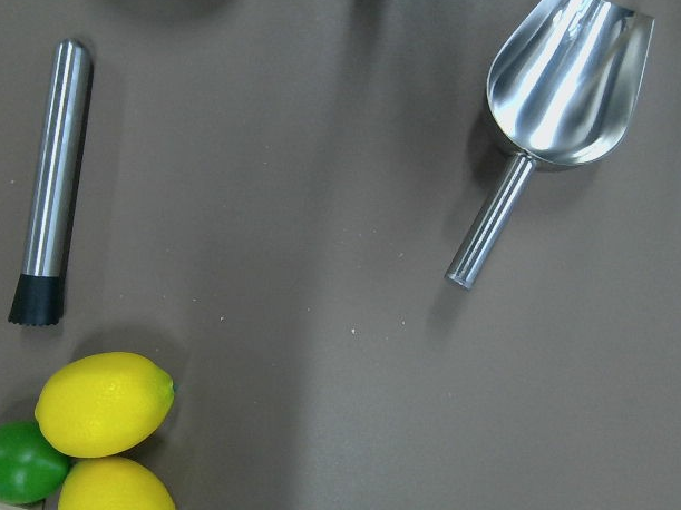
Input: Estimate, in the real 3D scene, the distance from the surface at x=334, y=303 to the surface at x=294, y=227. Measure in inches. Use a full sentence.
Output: A string stretched from the surface at x=334, y=303 to the surface at x=294, y=227 would measure 2.5 inches.
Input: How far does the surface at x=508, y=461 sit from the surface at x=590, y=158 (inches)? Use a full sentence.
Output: The surface at x=590, y=158 and the surface at x=508, y=461 are 8.6 inches apart.
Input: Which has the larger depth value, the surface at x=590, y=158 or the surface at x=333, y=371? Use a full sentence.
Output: Of the surface at x=590, y=158 and the surface at x=333, y=371, the one with the larger depth is the surface at x=333, y=371.
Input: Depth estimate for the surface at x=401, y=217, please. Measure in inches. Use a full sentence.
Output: The image puts the surface at x=401, y=217 at a depth of 14.8 inches.
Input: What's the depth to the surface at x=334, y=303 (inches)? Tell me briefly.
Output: The depth of the surface at x=334, y=303 is 14.9 inches.
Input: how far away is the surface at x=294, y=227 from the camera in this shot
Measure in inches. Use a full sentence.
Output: Along the camera's viewing axis, the surface at x=294, y=227 is 14.9 inches out.
